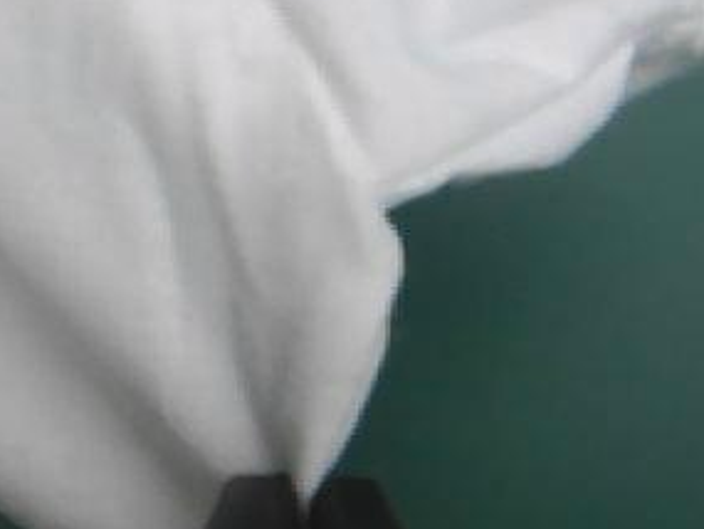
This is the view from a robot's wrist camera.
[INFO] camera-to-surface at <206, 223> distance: 14.1 cm
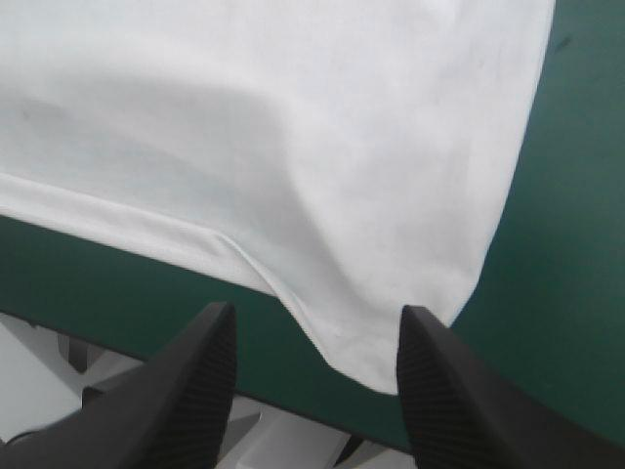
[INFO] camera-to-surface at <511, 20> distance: 18.4 cm
